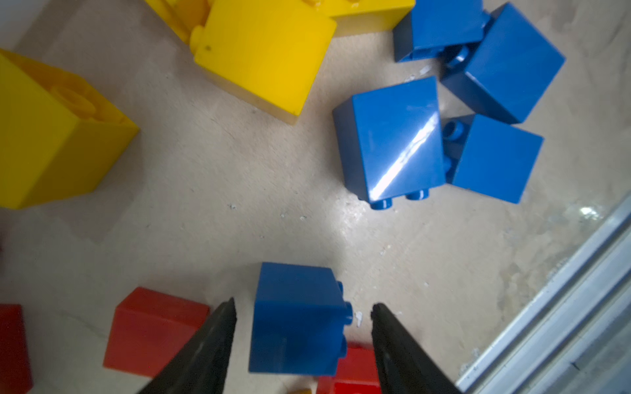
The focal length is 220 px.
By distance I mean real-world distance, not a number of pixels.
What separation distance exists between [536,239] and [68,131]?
22.1 centimetres

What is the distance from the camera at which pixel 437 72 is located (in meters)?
0.108

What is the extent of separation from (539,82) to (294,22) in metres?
0.111

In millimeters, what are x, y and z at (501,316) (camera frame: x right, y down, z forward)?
(119, 71, 134)

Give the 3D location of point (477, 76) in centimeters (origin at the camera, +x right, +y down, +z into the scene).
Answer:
(7.4, -4.7, 9.5)

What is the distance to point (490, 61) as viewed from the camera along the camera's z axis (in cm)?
9.5

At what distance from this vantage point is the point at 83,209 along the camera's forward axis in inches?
4.10

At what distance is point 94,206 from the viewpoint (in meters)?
0.104

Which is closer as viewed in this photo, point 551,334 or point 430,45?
point 430,45

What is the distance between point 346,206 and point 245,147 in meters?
0.057

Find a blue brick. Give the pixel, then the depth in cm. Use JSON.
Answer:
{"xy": [296, 317], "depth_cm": 8.8}

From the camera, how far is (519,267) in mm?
130

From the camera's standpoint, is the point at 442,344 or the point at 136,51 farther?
the point at 442,344

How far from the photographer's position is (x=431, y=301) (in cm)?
12.8

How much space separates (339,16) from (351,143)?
0.044 metres

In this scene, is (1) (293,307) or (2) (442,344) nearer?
(1) (293,307)

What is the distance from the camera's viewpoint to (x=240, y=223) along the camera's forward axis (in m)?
0.111

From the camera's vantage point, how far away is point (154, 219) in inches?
4.23
